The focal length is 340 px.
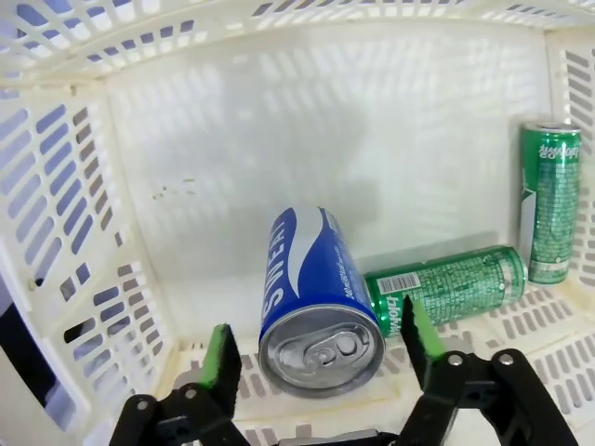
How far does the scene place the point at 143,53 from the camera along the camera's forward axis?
0.17 meters

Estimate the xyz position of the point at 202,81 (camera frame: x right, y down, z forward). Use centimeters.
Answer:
(-6.5, -9.9, 20.7)

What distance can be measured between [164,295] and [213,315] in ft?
0.15

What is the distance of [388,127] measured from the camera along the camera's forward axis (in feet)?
0.73

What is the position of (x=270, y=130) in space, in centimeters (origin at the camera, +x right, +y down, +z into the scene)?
(-1.9, -6.6, 22.2)

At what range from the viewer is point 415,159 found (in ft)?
0.76

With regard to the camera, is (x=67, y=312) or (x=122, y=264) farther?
(x=122, y=264)

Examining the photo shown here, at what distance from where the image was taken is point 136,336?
21.4 centimetres

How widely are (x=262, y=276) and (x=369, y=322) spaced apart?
149mm

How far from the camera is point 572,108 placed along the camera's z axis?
0.20m

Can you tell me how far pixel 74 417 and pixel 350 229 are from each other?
0.22 meters

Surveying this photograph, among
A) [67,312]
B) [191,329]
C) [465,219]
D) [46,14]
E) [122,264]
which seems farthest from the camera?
[191,329]

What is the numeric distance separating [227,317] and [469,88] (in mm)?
265

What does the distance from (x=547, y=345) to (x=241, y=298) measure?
24.8 centimetres

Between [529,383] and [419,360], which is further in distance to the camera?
[419,360]

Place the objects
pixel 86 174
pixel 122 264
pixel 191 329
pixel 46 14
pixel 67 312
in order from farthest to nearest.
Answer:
pixel 191 329 > pixel 122 264 > pixel 86 174 > pixel 67 312 > pixel 46 14

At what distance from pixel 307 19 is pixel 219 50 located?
61 millimetres

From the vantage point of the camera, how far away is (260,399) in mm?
218

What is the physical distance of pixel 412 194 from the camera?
0.24 metres

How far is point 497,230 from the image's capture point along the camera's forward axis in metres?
0.25

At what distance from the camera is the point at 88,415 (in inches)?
5.38

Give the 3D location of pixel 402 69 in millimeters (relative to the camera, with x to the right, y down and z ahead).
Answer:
(72, -110, 209)

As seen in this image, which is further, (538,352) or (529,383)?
(538,352)
